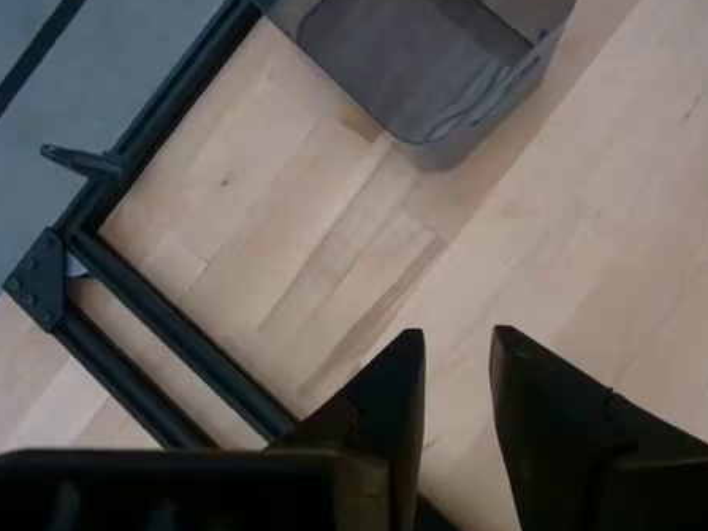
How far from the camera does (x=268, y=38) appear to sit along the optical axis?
41.9cm

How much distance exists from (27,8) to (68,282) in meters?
1.69

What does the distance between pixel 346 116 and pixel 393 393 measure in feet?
1.12

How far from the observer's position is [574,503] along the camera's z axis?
0.06m

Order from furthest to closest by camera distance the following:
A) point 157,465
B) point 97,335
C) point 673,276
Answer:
point 97,335 > point 673,276 > point 157,465

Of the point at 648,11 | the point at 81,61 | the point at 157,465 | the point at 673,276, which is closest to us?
the point at 157,465

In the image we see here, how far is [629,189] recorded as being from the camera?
0.33m

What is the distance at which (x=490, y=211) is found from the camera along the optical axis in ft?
1.15

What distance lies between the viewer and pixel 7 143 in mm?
1626

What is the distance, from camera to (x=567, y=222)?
336 mm

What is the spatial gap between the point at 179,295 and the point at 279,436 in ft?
0.45

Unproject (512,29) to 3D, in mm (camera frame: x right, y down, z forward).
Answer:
(116, -173, 365)

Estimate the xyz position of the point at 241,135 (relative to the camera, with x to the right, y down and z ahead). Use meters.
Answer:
(-0.087, -0.102, 0.413)

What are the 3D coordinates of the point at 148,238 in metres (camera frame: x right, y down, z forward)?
(-0.162, -0.021, 0.422)

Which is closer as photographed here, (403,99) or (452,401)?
(452,401)

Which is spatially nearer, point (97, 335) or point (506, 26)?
point (506, 26)

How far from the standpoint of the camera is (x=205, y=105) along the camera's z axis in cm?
42.6

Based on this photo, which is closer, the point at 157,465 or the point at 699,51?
the point at 157,465

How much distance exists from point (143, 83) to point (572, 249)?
1.50 metres

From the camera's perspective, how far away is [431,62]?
37.8 cm

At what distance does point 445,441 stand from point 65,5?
1.86m

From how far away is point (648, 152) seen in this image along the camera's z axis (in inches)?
12.89

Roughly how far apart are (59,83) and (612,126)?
1.71 meters
